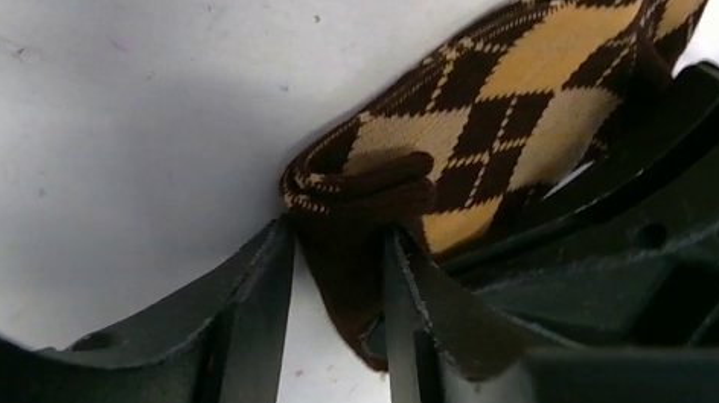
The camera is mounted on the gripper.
What advance is still needed to bring the fingertips level with the brown-and-tan argyle sock?
a) 1.6 inches b) 6.1 inches c) 3.2 inches d) 11.7 inches
a
How far sideways must you move the gripper to be aligned with the brown-and-tan argyle sock?
a) left: 2.0 inches b) right: 2.0 inches
b
